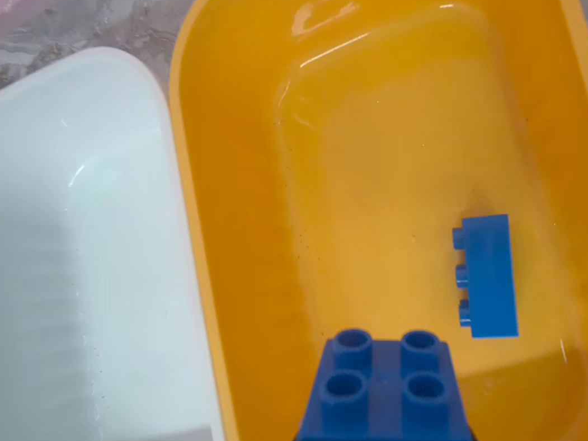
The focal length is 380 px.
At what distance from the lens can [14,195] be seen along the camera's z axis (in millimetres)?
283

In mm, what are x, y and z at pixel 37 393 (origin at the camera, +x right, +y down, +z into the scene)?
(-148, 98, 268)

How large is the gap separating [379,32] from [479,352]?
16.6cm

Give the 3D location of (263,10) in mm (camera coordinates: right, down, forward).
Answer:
(-12, -92, 188)

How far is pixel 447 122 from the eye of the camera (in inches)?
7.22

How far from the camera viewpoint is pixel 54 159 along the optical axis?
286mm

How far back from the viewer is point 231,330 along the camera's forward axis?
169mm

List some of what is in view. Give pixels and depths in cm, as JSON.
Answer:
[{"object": "blue lego", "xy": [386, 413], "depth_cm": 6.9}, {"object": "yellow-orange tub", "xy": [424, 76], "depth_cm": 19.0}]

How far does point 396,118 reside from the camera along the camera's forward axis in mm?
197

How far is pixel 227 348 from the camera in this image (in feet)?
0.539

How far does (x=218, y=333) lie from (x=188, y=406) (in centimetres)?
11.6

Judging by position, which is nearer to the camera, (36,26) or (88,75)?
(88,75)

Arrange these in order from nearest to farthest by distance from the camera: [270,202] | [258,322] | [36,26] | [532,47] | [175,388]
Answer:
1. [532,47]
2. [258,322]
3. [270,202]
4. [175,388]
5. [36,26]

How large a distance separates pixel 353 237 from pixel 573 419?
0.134m

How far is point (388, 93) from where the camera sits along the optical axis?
0.199 m

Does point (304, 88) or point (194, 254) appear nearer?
point (194, 254)

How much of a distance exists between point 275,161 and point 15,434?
0.676ft

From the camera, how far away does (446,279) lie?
18.0cm
